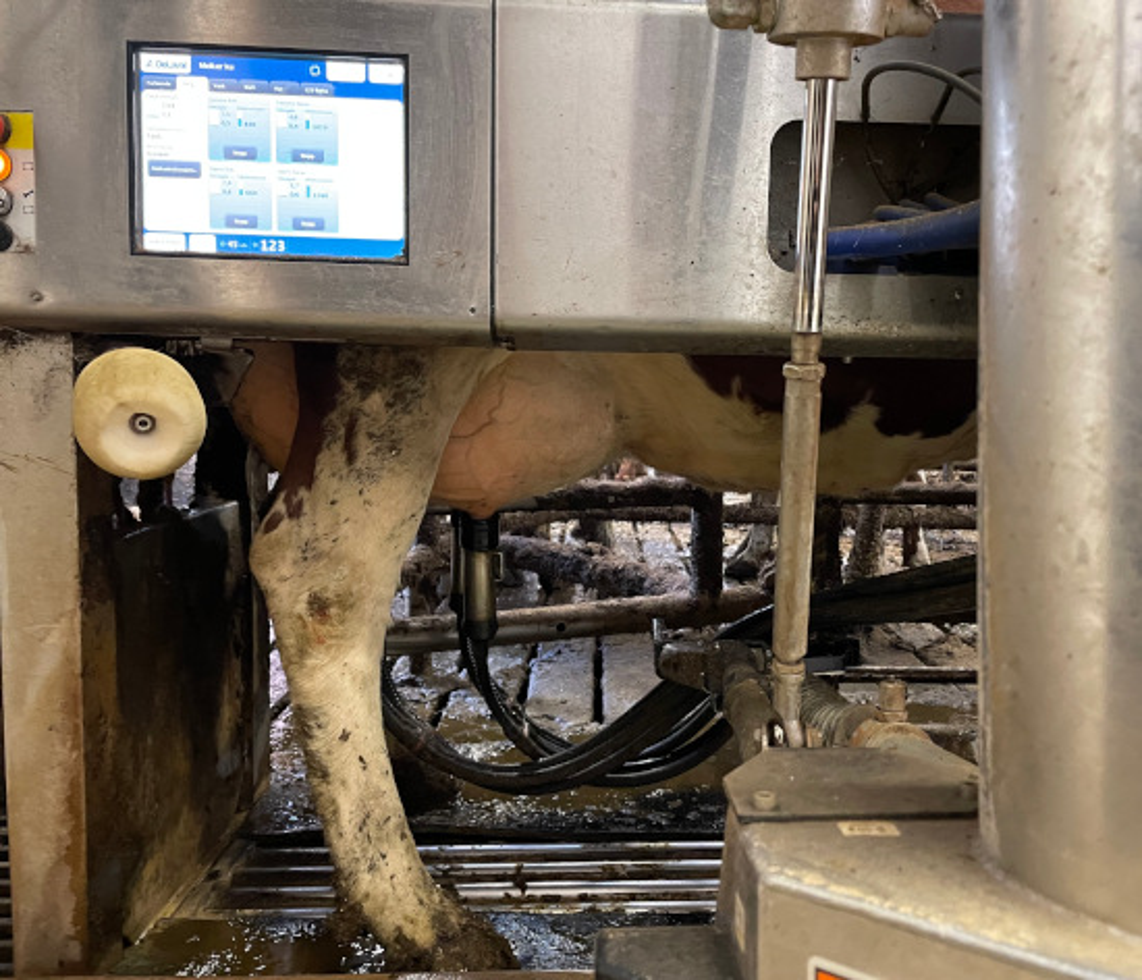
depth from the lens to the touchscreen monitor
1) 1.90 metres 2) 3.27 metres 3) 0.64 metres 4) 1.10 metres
1
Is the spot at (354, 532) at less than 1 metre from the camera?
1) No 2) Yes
1
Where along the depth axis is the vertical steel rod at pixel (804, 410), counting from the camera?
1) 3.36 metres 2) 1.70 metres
2
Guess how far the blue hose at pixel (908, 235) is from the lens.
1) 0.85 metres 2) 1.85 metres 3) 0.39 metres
2
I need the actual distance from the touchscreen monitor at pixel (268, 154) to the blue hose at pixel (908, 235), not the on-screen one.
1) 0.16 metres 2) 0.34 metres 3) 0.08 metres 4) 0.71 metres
4
